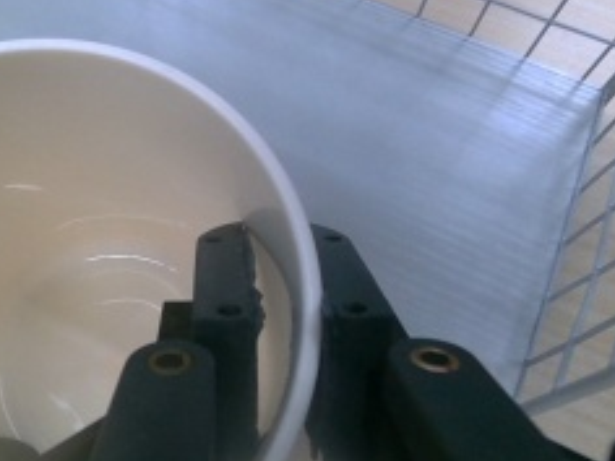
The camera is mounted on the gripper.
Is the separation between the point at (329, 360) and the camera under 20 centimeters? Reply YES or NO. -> YES.
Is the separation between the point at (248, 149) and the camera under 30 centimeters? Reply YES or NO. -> YES.
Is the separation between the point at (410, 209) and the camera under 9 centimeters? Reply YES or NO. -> NO.
